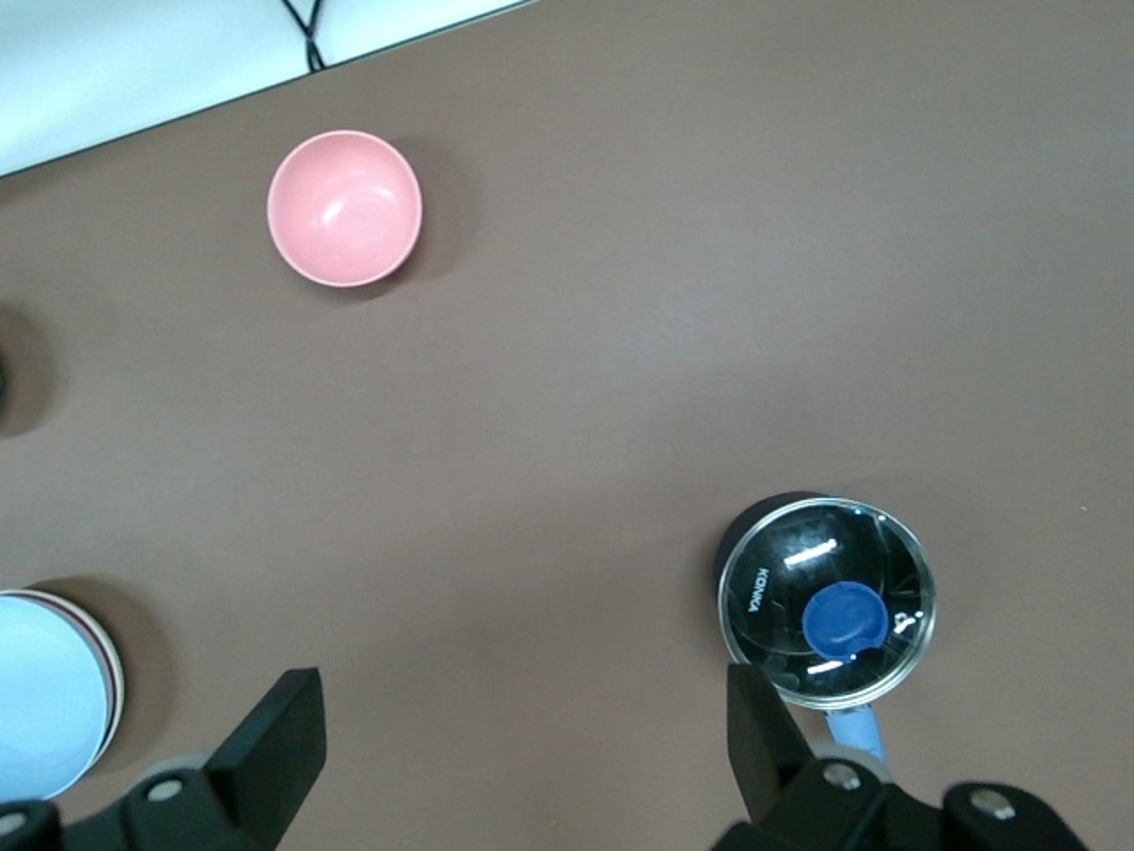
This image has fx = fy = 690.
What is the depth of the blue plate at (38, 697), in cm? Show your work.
True size ~ 17.7 cm
Edge pixels: (62, 598), (62, 793)
Size in pixels = 793 - 598 = 195 px
Distance from the camera = focal length * true size / size in pixels = 690 * 17.7 / 195 = 62.6 cm
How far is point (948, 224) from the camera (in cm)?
60.6
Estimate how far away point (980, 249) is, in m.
0.60
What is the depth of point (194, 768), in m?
0.11
